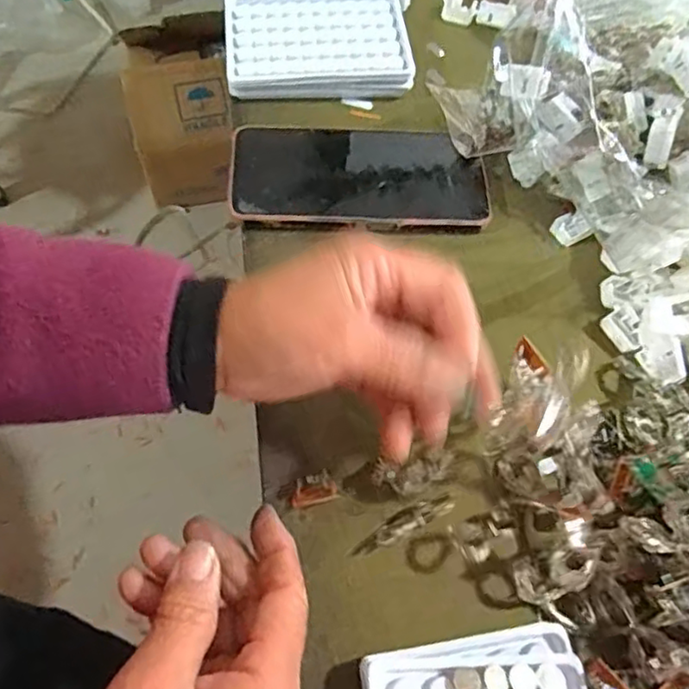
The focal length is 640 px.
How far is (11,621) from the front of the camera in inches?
16.02

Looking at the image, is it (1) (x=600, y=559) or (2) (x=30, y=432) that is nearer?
(1) (x=600, y=559)

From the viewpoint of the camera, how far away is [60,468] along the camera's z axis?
1065 mm

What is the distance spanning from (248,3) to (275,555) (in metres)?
0.392

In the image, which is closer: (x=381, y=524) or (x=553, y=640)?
(x=553, y=640)

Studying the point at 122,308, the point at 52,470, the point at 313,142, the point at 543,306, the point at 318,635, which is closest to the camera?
the point at 122,308

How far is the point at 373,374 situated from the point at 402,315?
1.22 inches

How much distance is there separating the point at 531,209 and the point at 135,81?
891mm

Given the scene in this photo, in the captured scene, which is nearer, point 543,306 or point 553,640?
point 553,640

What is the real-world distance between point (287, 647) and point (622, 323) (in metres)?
0.264

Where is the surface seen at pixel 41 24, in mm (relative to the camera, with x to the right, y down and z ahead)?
(-677, -716, 1400)

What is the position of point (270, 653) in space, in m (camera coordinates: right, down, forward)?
(-0.029, 0.119, 0.254)

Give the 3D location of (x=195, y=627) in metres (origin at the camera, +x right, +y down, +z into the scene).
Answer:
(-0.059, 0.111, 0.258)

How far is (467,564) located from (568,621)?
0.051m

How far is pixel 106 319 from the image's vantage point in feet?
0.908

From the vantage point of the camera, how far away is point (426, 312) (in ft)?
0.955

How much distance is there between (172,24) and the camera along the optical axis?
1.174 metres

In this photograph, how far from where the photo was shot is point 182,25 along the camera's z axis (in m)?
1.166

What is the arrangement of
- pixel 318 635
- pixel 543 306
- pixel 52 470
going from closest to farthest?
pixel 318 635 → pixel 543 306 → pixel 52 470

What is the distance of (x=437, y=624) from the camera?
0.314 metres

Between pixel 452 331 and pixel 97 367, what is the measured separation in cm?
15.7

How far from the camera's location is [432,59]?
0.490 m

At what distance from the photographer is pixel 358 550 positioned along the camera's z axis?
326mm
